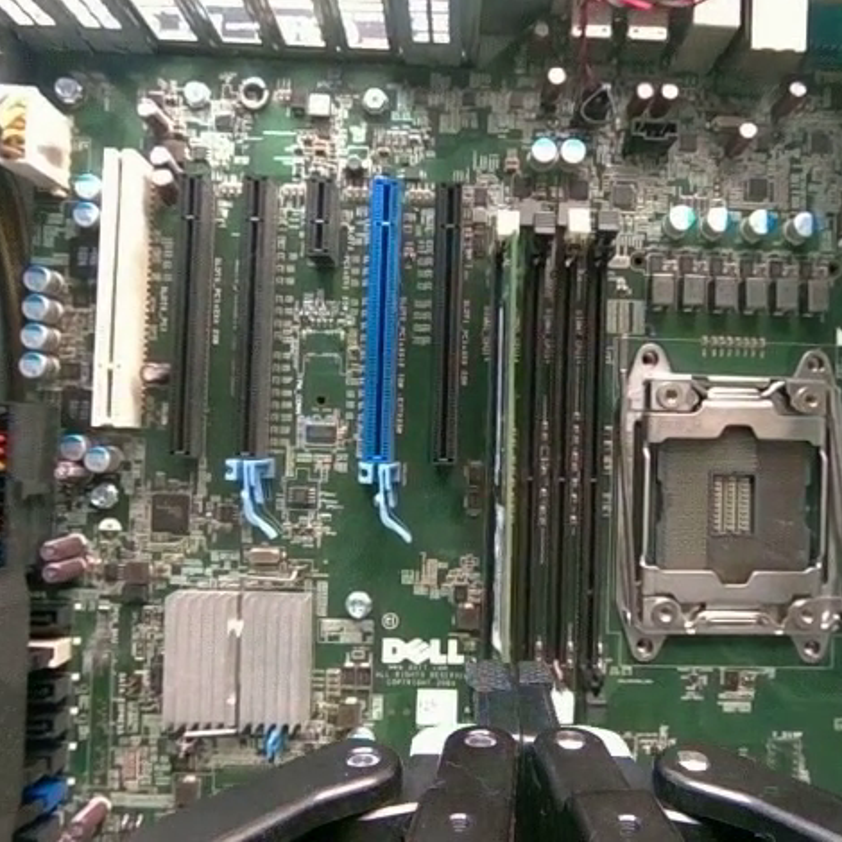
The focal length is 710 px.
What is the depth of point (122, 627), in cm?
22.5
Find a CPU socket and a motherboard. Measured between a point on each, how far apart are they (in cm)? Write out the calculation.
CPU socket: pixel (737, 527), depth ~ 23.2 cm
Motherboard: pixel (558, 357), depth ~ 23.0 cm
Difference in the image plane ~ 8.1 cm
Depth difference = 23.2 - 23.0 = 0.2 cm
Straight-line distance = sqrt(difference in the image plane**2 + depth difference**2) = sqrt(8.1**2 + 0.2**2) = 8.1 cm
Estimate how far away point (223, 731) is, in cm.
21.9
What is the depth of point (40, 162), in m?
0.213
